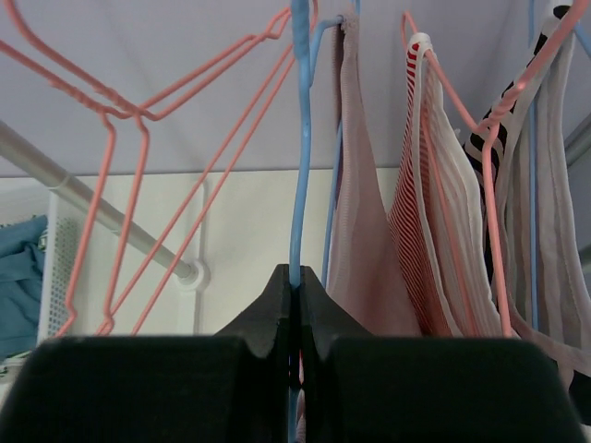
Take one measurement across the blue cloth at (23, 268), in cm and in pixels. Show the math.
Actual size ≈ 21.2 cm
Edge pixels: (23, 222), (23, 351)
Apparent size = 351 - 222 = 129 px
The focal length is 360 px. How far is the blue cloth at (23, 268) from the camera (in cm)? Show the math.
Depth = focal length · actual size / apparent size = 360 · 21.2 / 129 = 59.2 cm
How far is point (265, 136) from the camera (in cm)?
59.5
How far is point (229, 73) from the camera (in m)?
0.468
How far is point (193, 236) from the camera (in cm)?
64.6
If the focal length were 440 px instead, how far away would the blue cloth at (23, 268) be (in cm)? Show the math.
Depth = focal length · actual size / apparent size = 440 · 21.2 / 129 = 72.3 cm
